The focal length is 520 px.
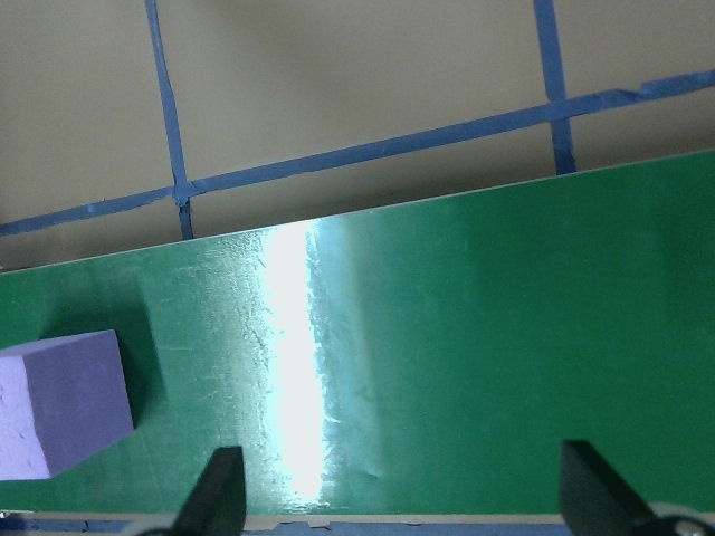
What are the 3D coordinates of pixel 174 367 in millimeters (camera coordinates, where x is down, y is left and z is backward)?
(55, 103, -283)

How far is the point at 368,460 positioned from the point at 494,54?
229 mm

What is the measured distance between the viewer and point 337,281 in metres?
0.255

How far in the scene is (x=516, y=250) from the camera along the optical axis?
9.08 inches

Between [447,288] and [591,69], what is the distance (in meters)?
0.147

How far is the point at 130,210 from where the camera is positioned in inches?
14.37

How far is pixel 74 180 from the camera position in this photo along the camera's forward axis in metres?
0.377

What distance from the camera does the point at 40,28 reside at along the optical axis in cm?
37.5

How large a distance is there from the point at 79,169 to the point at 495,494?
348mm

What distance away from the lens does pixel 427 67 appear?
300 millimetres

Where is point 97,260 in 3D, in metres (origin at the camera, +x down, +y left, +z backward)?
(-0.004, 0.150, -0.292)

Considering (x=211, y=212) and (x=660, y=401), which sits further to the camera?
(x=211, y=212)

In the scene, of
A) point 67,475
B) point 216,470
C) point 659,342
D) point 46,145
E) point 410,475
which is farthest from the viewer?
point 46,145

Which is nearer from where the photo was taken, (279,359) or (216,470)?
(216,470)

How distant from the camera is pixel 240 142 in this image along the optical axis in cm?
33.7

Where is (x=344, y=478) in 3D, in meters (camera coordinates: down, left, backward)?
(0.106, 0.009, -0.258)

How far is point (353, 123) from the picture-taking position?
0.315 m

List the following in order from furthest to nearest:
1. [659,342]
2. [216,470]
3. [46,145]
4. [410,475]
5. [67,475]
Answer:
[46,145] > [67,475] > [410,475] > [659,342] > [216,470]

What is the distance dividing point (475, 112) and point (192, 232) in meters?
0.200

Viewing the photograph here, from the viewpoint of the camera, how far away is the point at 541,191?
0.739 ft

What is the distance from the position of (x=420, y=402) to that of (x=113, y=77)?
30.5cm

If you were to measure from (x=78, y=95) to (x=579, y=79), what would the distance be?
1.097ft

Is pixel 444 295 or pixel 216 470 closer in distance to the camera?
pixel 216 470
